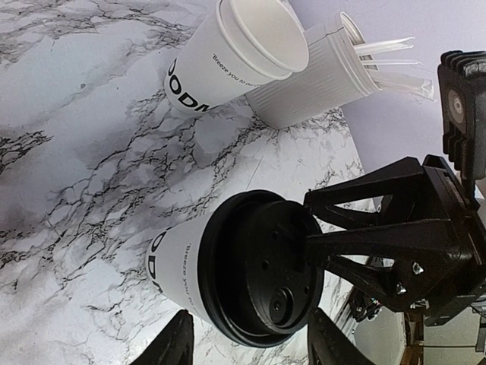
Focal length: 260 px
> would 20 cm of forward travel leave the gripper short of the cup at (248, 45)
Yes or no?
no
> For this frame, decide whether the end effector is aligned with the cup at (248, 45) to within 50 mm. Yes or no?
no
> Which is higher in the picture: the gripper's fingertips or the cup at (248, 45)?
the cup at (248, 45)
